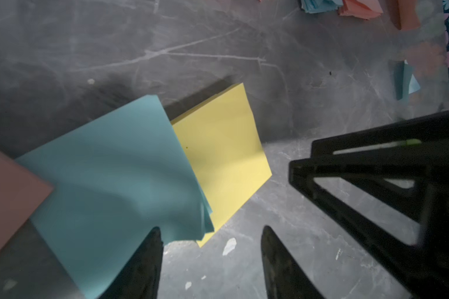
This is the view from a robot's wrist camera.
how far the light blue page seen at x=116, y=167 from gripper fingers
58 millimeters.
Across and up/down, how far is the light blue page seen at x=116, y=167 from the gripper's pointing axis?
49 millimeters to the left, 26 millimeters up.
